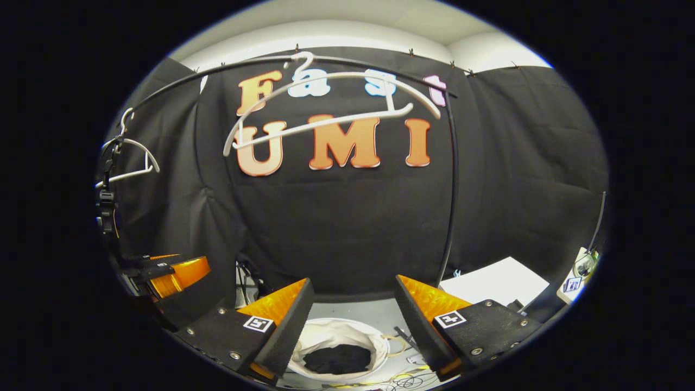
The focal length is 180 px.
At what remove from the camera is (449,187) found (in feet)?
3.30

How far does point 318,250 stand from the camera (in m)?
1.08

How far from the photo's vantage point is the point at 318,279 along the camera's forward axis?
1152 millimetres

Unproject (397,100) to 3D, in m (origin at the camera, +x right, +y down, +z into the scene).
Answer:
(0.290, -0.673, 0.849)

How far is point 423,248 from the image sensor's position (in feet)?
3.61

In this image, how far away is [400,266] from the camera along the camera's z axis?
3.716 ft

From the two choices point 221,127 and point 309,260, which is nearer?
point 221,127

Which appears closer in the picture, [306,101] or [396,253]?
[306,101]

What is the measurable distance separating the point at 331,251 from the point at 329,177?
0.54 m

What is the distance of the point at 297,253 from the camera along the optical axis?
1.08 m

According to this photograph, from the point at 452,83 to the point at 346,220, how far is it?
4.496 feet

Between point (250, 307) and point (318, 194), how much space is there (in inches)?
36.19

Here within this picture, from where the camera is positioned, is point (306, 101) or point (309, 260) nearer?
point (306, 101)

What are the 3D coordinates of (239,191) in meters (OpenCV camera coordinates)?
(-0.661, -0.053, 0.900)

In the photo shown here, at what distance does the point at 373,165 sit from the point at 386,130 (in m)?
0.25

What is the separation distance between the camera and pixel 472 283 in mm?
577

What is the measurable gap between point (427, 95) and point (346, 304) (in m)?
1.82

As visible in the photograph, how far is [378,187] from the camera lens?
0.99m

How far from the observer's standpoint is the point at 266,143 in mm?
852

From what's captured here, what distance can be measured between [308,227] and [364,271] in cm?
53.2

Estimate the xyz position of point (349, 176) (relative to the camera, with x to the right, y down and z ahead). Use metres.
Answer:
(0.008, -0.146, 0.966)
